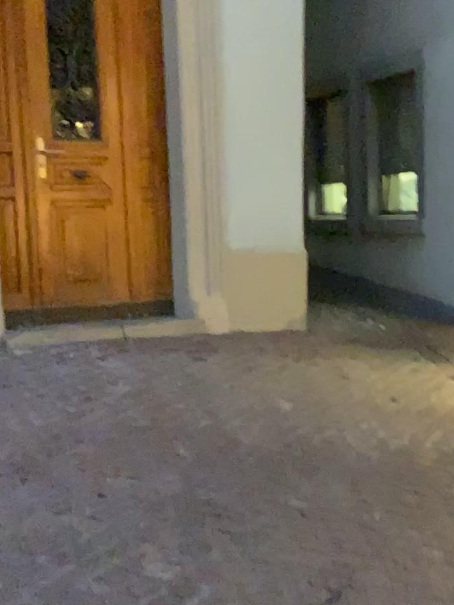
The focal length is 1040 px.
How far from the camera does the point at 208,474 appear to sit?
12.5ft

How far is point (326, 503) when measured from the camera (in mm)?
3564

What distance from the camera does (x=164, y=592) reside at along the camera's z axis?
2839 mm

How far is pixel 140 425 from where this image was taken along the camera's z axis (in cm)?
432
